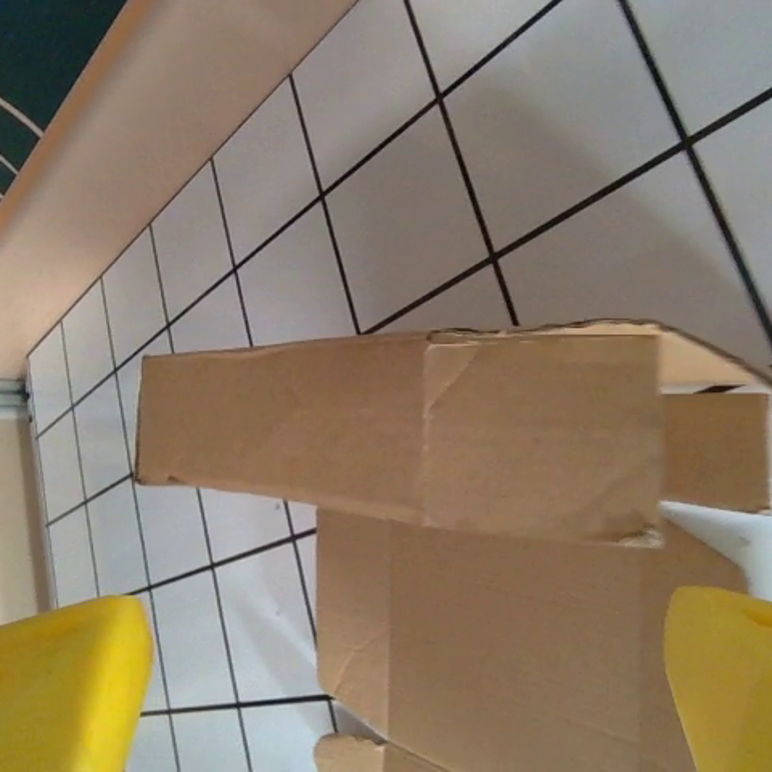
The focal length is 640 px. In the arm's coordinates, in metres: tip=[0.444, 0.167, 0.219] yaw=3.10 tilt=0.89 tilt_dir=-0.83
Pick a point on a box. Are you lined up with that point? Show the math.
Box: at (489, 473)
Going straight down, the gripper lands at: (752, 522)
Gap right in the picture ≈ -0.020 m
Gap up in the picture ≈ 0.021 m
Picture right, in the arm's axes = (cos(yaw), sin(yaw)) = (cos(3.10), sin(3.10)) = (-0.999, 0.042)
Picture up, in the arm's axes = (-sin(yaw), cos(yaw)) = (-0.042, -0.999)
Move = gap right * picture right + gap up * picture up = -0.020 * (-0.999, 0.042) + 0.021 * (-0.042, -0.999) = (0.019, -0.022) m
Goal = tip + move = (0.444, 0.167) + (0.019, -0.022) = (0.463, 0.145) m
Length of the move = sqrt(0.019^2 + (-0.022)^2) = 0.029 m
Lined up (within 0.02 m)? 0.029 >= 0.02, so no
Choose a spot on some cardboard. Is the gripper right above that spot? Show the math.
Cardboard: at (489, 652)
Going straight down, the gripper lands at: (752, 522)
Gap right in the picture ≈ -0.124 m
Gap up in the picture ≈ -0.068 m
Picture right, in the arm's axes = (cos(yaw), sin(yaw)) = (cos(3.10), sin(3.10)) = (-0.999, 0.042)
Picture up, in the arm's axes = (-sin(yaw), cos(yaw)) = (-0.042, -0.999)
Move = gap right * picture right + gap up * picture up = -0.124 * (-0.999, 0.042) + (-0.068) * (-0.042, -0.999) = (0.127, 0.063) m
Goal = tip + move = (0.444, 0.167) + (0.127, 0.063) = (0.571, 0.230) m
Length of the move = sqrt(0.127^2 + 0.063^2) = 0.142 m
Lined up (within 0.02 m)? 0.142 >= 0.02, so no
